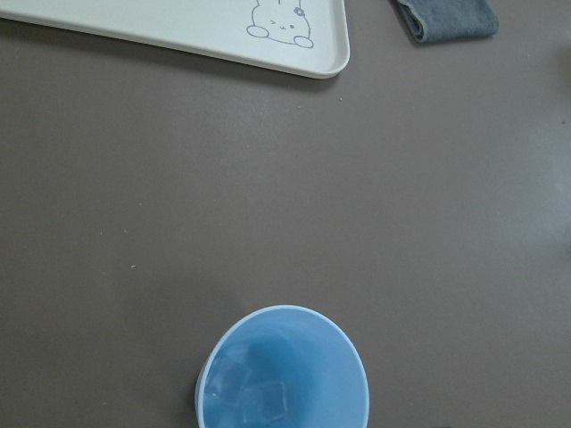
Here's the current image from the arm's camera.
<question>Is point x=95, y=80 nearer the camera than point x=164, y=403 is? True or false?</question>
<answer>false</answer>
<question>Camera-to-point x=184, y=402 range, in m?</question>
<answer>0.235 meters</answer>
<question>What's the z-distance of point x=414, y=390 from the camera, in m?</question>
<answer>0.286 meters</answer>
